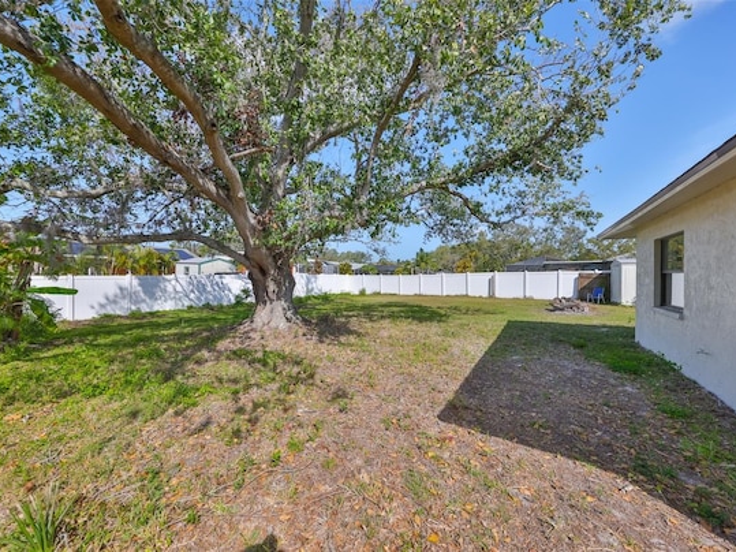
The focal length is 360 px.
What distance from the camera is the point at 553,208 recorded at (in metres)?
8.93

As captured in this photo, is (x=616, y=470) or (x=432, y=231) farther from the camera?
(x=432, y=231)

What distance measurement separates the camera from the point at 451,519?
2320 millimetres

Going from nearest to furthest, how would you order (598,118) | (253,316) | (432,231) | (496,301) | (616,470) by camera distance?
(616,470) < (598,118) < (253,316) < (432,231) < (496,301)

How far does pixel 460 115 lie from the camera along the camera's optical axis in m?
7.48

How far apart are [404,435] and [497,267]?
34334 millimetres

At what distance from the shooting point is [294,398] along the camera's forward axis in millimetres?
4240

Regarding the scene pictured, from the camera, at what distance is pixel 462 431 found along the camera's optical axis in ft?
11.5

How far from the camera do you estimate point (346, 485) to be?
2.64m

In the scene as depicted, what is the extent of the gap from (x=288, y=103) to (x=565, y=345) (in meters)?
6.92

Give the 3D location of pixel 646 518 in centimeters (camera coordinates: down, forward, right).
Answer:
(153, 233, 176)

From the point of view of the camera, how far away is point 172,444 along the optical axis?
10.5 ft

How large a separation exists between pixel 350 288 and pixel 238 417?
2100 centimetres

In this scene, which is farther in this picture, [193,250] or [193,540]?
[193,250]

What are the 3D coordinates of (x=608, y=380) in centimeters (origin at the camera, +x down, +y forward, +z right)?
(146, 515, 336)

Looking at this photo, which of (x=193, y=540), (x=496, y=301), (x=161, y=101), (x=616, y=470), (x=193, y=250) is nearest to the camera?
(x=193, y=540)

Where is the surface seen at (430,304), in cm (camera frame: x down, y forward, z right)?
(129, 1686, 290)

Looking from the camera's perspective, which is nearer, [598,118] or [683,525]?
[683,525]

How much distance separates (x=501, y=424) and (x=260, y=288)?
561 cm

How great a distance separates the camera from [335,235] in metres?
6.81

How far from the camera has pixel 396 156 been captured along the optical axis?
7.08 meters

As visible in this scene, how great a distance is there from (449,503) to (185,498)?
5.99ft

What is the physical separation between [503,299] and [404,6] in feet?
54.4
